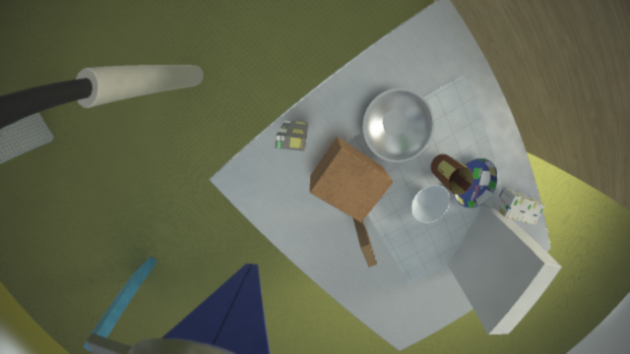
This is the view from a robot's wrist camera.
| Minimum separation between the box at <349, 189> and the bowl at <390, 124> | 16 millimetres |
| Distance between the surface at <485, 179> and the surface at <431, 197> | 141 millimetres |
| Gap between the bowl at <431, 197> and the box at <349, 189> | 76 millimetres |
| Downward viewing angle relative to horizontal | 69 deg |
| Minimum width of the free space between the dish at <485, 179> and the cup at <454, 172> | 9 millimetres |
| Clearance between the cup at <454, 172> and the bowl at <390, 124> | 45 millimetres |
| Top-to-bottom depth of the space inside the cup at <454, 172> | 83 millimetres |
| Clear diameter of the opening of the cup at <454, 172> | 52 millimetres |
